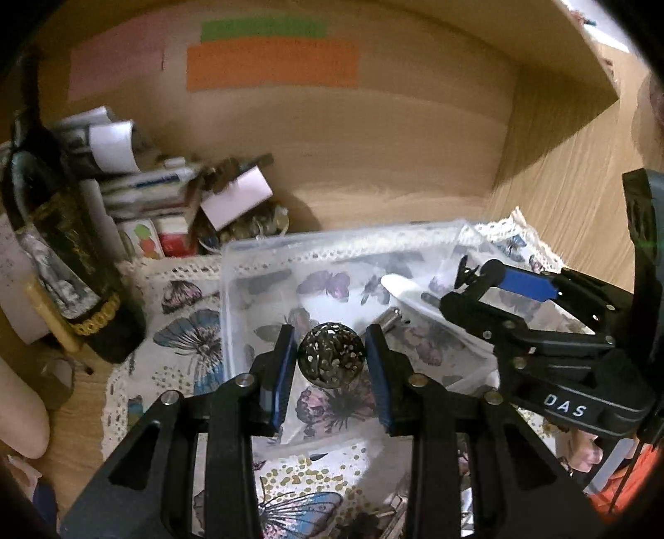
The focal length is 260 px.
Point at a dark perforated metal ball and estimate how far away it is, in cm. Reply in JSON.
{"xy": [331, 360], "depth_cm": 10.9}
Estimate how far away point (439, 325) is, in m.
0.235
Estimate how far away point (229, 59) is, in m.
0.195
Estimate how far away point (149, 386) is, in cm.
15.3
